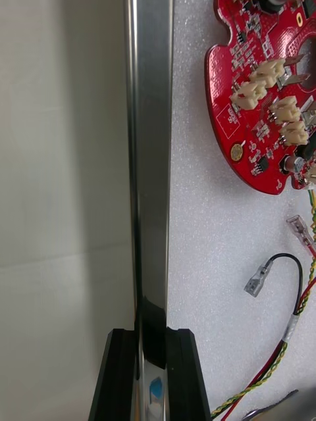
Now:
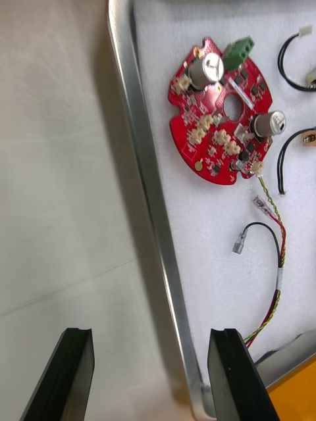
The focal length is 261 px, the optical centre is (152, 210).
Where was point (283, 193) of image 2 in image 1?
out of view
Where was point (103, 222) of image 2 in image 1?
out of view
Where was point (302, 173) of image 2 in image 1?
out of view
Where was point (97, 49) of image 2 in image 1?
out of view
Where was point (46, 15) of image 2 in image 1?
out of view
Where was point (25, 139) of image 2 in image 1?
out of view
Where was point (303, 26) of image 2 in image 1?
out of view
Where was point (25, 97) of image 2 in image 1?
out of view
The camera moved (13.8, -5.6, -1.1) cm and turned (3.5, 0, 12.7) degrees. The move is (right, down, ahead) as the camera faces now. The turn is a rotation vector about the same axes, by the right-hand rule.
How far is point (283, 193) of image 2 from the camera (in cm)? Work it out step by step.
In image 1: out of view, so can't triangulate
Estimated depth ≈ 23.3 cm
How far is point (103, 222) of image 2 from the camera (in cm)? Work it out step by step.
In image 1: out of view, so can't triangulate
Estimated depth ≈ 17.4 cm
